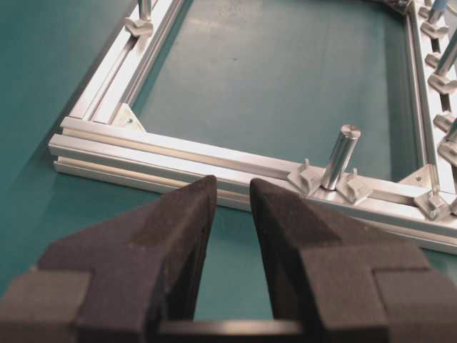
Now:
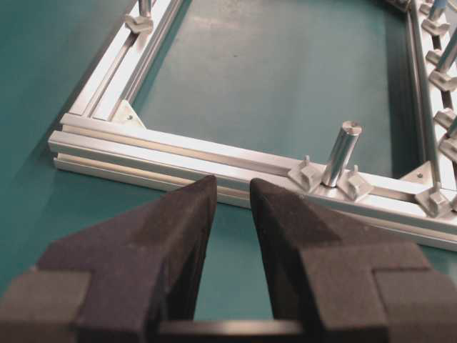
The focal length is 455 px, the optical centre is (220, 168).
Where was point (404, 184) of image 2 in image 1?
[403, 187]
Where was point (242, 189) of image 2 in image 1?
[242, 192]
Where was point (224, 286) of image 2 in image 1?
[224, 289]
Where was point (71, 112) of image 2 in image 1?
[71, 115]
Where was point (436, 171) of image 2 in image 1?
[435, 174]
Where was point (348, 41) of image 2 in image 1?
[347, 44]
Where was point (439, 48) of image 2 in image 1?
[438, 51]
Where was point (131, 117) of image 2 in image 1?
[131, 120]
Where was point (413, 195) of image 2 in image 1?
[412, 198]
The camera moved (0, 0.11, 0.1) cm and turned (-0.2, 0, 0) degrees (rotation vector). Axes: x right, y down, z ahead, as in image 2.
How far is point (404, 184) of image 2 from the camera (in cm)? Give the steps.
In image 1: (403, 187)
Lens distortion: small
Without the rotation = (403, 187) rotated by (0.2, 0, 0) degrees = (403, 185)
Shift in x = 403 - 404 = -1 px, too small to triangulate
Estimated depth ≈ 31.3 cm
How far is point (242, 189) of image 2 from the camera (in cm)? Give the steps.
In image 1: (242, 192)
Lens distortion: small
Without the rotation = (242, 192) rotated by (0.2, 0, 0) degrees = (242, 190)
Shift in y = 190 - 189 = 1 px, too small to triangulate
Estimated depth ≈ 31.3 cm
